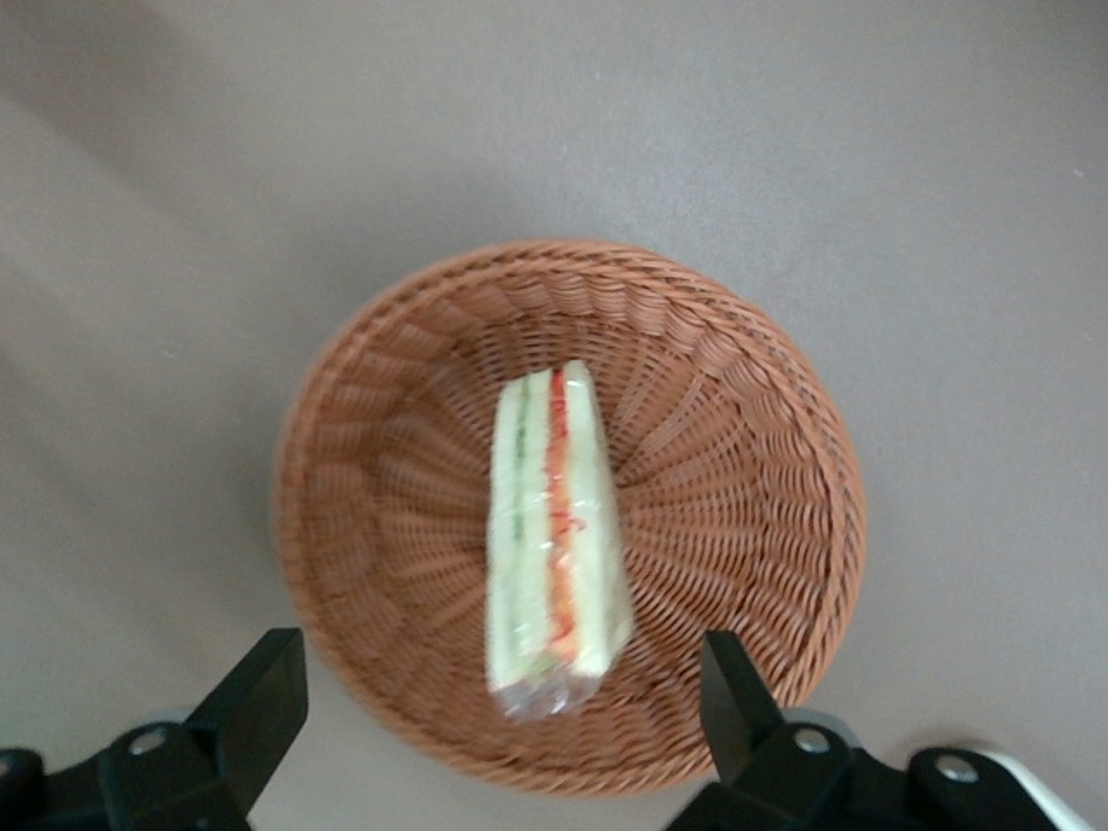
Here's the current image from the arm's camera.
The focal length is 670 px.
Quick check: width of the plastic-wrapped sandwich at (554, 535)? (Unit: centimeters) Leave out the unit.
=> 5.8
Who's farther from the camera here, the plastic-wrapped sandwich at (554, 535) or the round reddish-brown wicker basket at (745, 449)?
=> round reddish-brown wicker basket
The plastic-wrapped sandwich at (554, 535) — how long is it? (Unit: centimeters) Leave out the unit.
=> 15.4
